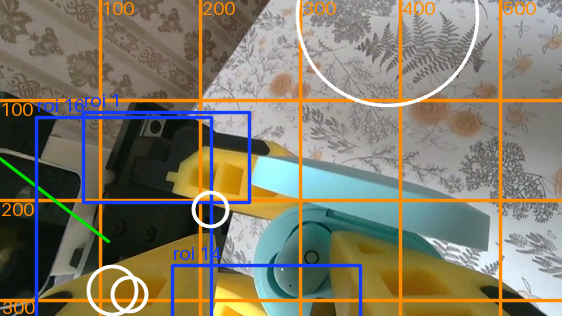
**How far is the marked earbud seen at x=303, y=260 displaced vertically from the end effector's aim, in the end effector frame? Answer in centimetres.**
According to the wrist camera, the marked earbud seen at x=303, y=260 sits relative to the claw's center line at 1.2 centimetres down.

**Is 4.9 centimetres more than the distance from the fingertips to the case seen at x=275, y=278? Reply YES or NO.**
YES

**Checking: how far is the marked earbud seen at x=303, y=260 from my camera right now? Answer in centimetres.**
The distance from the camera to the marked earbud seen at x=303, y=260 is 10.6 centimetres.

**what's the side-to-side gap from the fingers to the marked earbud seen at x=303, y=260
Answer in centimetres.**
With respect to the gripper tips, the lateral displacement of the marked earbud seen at x=303, y=260 is 0.9 centimetres to the right.

